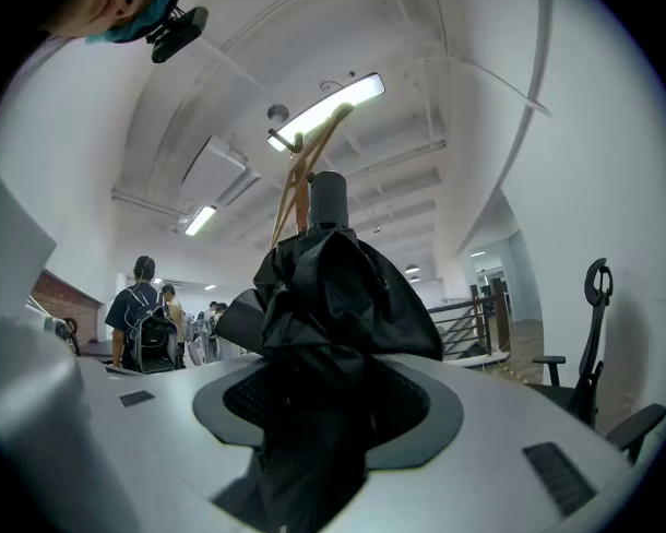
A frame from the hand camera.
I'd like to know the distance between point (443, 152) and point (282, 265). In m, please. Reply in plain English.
Point (443, 152) and point (282, 265) are 3.34 m apart.
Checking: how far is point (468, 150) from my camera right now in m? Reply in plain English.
The camera sees point (468, 150) at a depth of 1.40 m.
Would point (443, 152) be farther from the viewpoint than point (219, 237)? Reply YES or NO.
NO.
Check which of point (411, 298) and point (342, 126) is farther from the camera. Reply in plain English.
In terms of distance to the camera, between point (411, 298) and point (342, 126) the larger belongs to point (342, 126).
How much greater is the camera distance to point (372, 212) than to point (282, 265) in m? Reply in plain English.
Compared with point (282, 265), point (372, 212) is farther from the lens by 3.61 m.
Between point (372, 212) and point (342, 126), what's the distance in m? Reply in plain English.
The distance of point (372, 212) from point (342, 126) is about 2.21 m.
